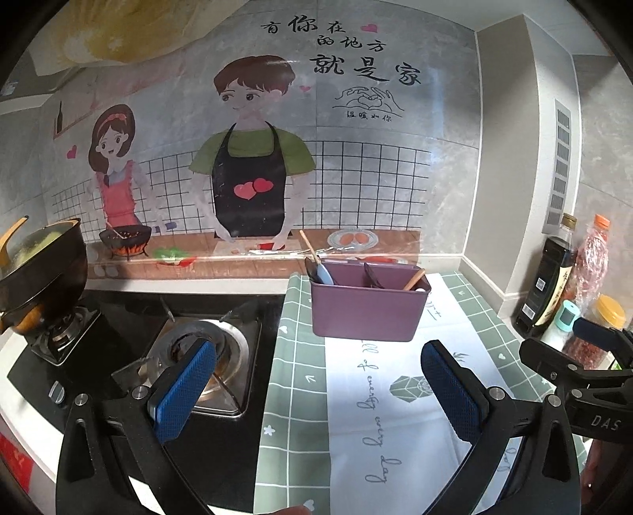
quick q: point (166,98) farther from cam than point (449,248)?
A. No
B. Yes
A
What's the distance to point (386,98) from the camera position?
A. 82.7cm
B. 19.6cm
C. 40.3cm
C
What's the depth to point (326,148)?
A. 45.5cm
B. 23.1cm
A
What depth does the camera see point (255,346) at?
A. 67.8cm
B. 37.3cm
B
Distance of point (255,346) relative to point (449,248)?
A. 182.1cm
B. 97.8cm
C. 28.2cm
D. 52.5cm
D
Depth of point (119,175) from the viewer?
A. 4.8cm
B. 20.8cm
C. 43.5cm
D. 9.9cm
C
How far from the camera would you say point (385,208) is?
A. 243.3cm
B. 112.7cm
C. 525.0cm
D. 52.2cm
D
